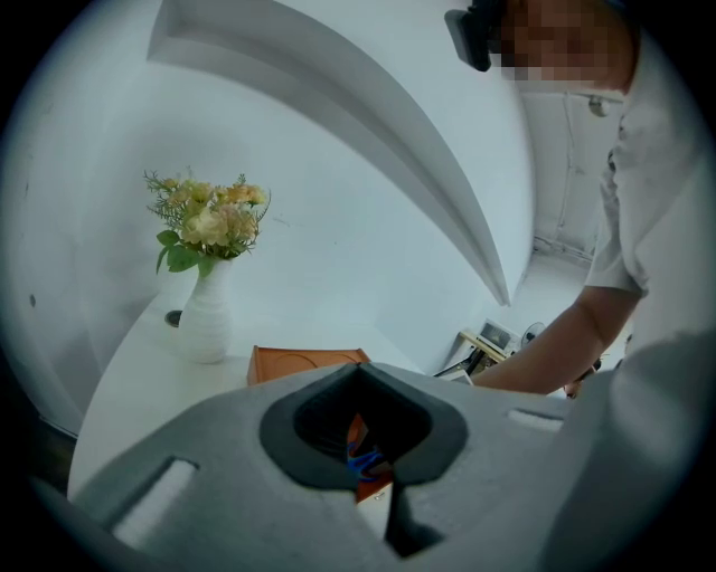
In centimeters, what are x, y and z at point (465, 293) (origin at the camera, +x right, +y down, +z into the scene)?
(94.7, 8.7, 133.0)

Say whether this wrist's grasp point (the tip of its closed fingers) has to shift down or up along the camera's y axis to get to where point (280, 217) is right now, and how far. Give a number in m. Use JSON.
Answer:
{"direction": "up", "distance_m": 0.230}

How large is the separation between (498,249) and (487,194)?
0.553 meters

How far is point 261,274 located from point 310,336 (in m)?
0.233

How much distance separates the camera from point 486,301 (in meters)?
1.905

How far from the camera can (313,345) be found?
45.4 cm

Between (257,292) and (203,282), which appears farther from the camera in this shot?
(257,292)

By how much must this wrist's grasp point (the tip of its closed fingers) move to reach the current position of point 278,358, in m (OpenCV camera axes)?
(-0.149, 0.080, 0.160)

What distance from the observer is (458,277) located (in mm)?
1114

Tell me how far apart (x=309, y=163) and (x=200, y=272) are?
38.2 cm

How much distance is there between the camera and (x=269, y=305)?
18.98 inches

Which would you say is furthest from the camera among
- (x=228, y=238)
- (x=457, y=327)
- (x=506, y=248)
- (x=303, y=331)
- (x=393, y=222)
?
(x=457, y=327)

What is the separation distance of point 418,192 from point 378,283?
418mm

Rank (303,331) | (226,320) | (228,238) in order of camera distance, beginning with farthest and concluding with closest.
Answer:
(303,331)
(226,320)
(228,238)

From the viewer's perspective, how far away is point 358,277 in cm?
62.9

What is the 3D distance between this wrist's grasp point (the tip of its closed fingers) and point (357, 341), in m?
0.505

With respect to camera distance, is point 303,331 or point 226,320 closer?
point 226,320

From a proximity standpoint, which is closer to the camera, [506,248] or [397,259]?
[397,259]

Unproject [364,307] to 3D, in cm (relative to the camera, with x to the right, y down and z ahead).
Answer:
(2.8, 10.4, 70.7)

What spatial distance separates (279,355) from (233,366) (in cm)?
10.5

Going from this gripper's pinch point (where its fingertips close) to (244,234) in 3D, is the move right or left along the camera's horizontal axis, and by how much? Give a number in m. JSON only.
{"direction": "left", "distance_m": 0.163}

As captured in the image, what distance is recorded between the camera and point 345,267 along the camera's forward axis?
0.581 meters

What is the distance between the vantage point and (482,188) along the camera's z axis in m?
0.610

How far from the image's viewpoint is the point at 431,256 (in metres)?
0.834

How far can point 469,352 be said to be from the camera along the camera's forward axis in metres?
2.586

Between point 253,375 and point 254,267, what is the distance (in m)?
0.299

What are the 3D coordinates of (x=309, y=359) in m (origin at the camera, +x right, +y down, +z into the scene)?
(-0.094, 0.149, 0.307)
